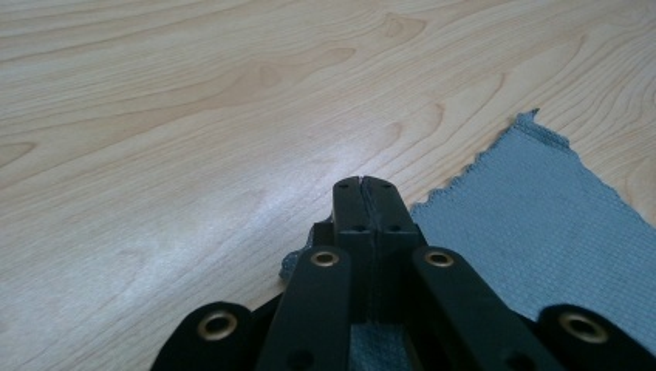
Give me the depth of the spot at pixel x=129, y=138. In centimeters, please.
14.3 cm
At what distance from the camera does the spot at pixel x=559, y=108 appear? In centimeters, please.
21.7 cm
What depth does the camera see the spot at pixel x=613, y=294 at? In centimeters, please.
15.6 cm
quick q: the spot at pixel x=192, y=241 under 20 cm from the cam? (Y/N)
Y
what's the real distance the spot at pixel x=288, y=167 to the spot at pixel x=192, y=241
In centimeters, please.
5.2 cm
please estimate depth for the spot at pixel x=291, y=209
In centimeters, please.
14.4 cm
